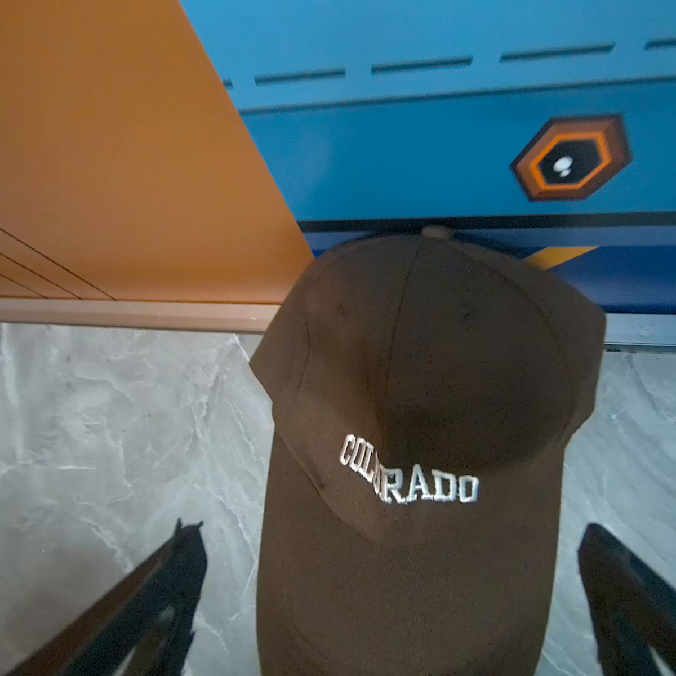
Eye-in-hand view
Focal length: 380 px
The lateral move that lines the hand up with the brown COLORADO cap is thirteen millimetres right.
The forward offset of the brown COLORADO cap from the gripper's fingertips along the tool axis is sixty-eight millimetres.
